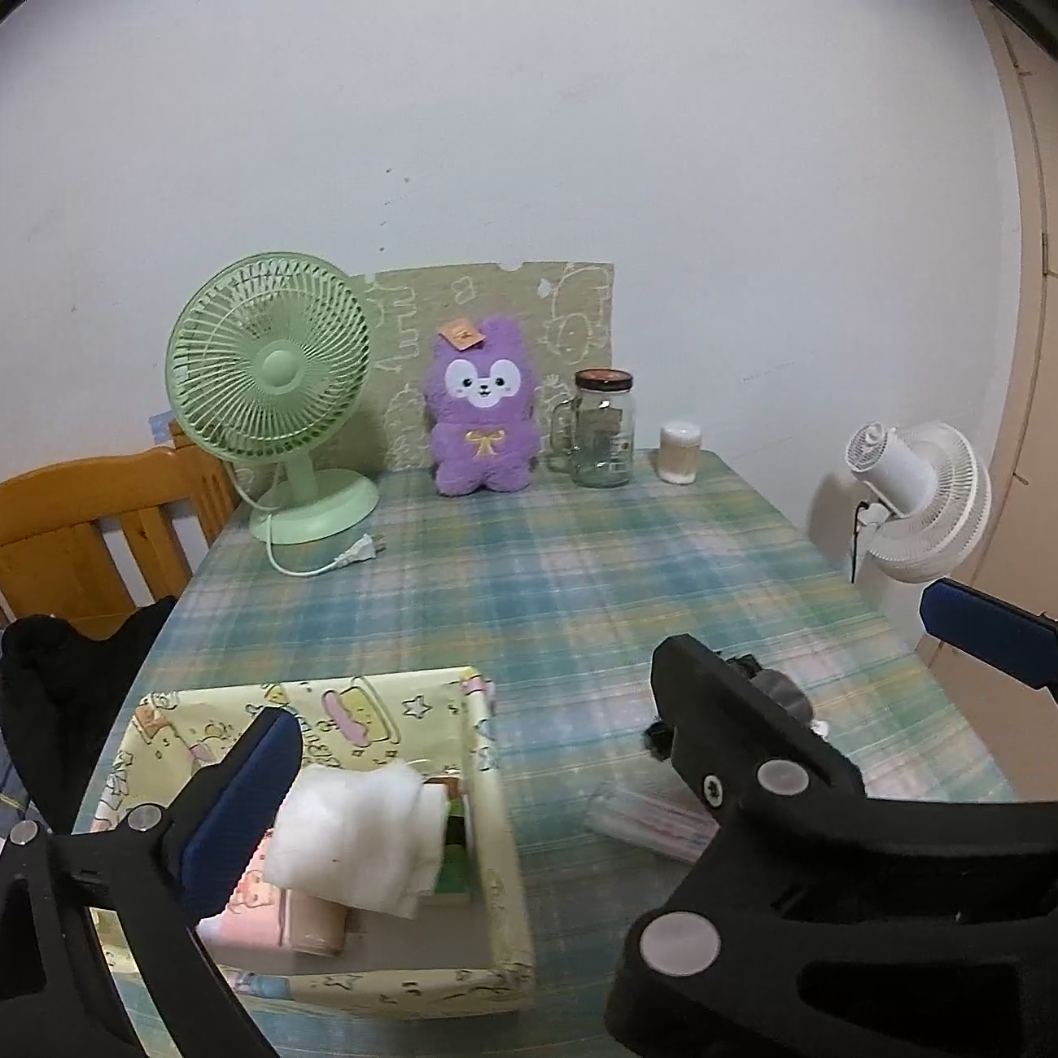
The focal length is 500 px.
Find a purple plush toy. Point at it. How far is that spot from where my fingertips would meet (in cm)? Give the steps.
Where the fingertips would meet: pixel (505, 699), depth ≈ 13.1 cm
Purple plush toy: pixel (480, 391), depth ≈ 57.0 cm
Forward = object depth − fingertip depth = 57.0 − 13.1 = 43.9 cm
Right of the fingertips ≈ -3.0 cm
Down from the fingertips ≈ -24.7 cm
Total distance = √(forward² + right² + down²) = √(43.9² + (-3.0)² + (-24.7)²) = 50.5 cm
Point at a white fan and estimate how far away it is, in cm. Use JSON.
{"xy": [928, 475], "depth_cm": 58.6}
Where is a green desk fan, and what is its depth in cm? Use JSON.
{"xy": [267, 354], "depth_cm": 39.0}
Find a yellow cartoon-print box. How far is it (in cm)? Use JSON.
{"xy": [430, 721], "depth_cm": 24.9}
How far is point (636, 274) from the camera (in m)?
0.581
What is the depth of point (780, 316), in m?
0.624
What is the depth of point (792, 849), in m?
0.047
